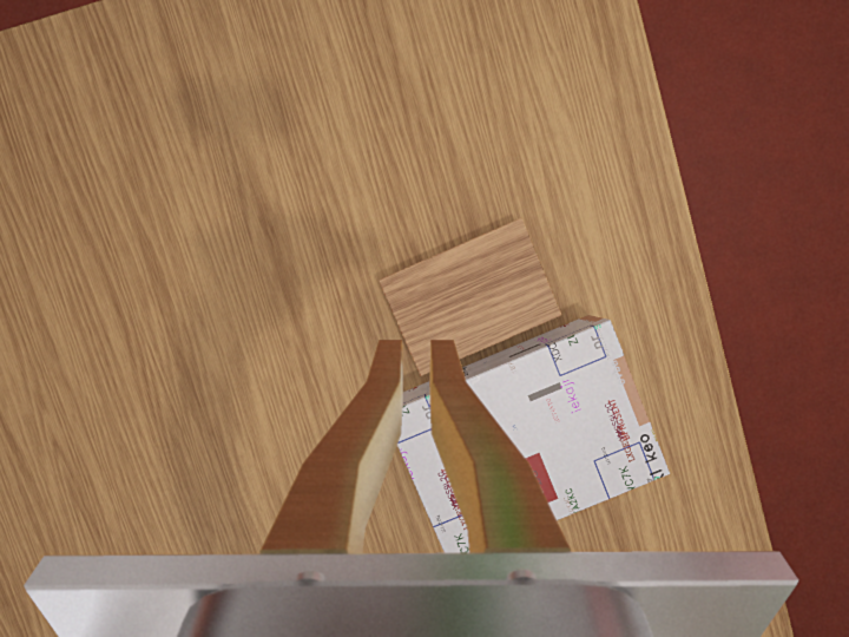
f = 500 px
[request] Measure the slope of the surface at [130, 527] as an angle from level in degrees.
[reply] 0
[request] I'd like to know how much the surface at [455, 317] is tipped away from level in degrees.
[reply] 0
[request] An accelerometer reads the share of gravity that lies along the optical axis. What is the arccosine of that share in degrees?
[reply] 5
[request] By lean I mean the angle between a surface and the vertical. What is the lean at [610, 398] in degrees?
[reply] 90
